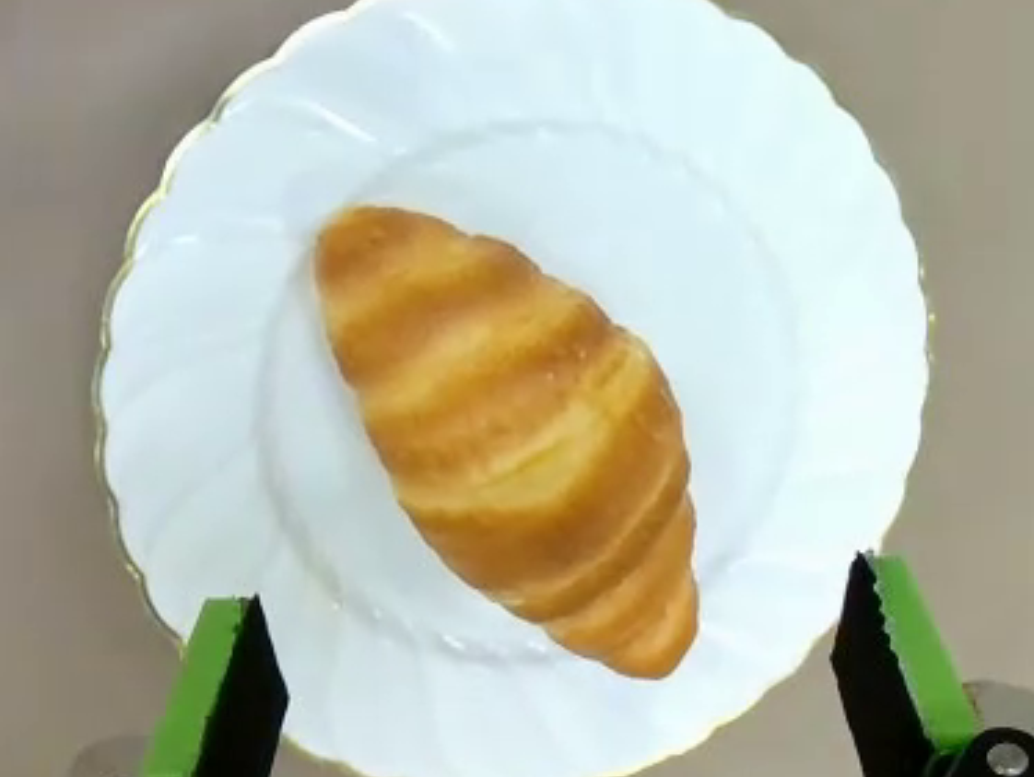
lens-to-croissant @ (521,421) distance (mm)	218
the croissant @ (521,421) measured width (mm)	68
estimated depth of the white scallop-edged plate @ (565,109) (mm)	239
